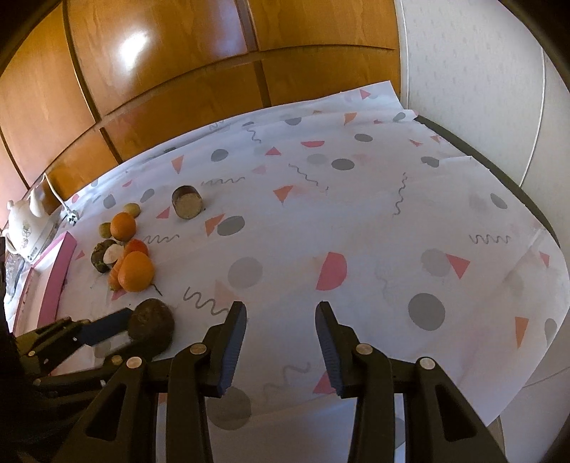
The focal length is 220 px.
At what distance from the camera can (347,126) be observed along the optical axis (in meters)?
0.333

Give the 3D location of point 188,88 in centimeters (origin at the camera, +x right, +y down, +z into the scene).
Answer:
(-19.5, -34.0, 34.4)

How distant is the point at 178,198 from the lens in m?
0.225

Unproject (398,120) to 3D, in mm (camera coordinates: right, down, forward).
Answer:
(240, -259, 341)

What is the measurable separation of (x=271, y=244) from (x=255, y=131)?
0.226 m

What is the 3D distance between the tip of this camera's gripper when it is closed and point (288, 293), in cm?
3.1

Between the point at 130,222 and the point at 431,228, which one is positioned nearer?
the point at 431,228

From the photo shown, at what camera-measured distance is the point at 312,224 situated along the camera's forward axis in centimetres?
20.2

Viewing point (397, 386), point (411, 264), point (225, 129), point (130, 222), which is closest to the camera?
point (397, 386)

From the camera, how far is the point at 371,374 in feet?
0.198

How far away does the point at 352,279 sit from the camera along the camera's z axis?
0.157 m

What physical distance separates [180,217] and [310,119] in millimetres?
257

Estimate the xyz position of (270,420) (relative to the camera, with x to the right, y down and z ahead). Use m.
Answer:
(-0.006, 0.104, 0.102)

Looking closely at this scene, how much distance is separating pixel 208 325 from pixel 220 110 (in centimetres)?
44.7

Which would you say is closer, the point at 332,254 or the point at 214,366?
the point at 214,366

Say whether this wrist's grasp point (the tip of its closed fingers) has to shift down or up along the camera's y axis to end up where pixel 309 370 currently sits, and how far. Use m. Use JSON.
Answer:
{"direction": "down", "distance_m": 0.040}

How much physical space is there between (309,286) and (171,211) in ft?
0.703

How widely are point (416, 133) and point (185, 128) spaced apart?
482mm

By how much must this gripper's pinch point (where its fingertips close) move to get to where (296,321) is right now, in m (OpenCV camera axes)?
(0.010, 0.014, 0.015)

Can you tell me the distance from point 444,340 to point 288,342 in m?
0.110

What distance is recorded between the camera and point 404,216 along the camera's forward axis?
187mm

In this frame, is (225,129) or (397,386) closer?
(397,386)

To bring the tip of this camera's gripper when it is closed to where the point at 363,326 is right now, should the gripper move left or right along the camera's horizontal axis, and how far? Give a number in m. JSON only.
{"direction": "right", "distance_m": 0.054}

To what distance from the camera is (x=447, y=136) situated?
304 mm

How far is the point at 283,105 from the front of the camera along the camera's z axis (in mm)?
414

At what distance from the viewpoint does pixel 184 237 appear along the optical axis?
0.226m

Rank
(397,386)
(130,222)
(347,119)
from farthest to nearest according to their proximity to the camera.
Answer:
(347,119)
(130,222)
(397,386)
